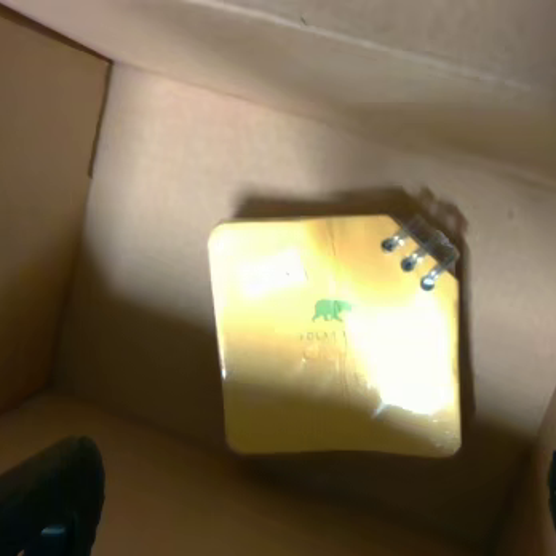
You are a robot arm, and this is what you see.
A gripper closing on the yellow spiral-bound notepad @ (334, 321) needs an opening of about 0.079 m.
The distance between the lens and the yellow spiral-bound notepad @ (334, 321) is 0.171 m.
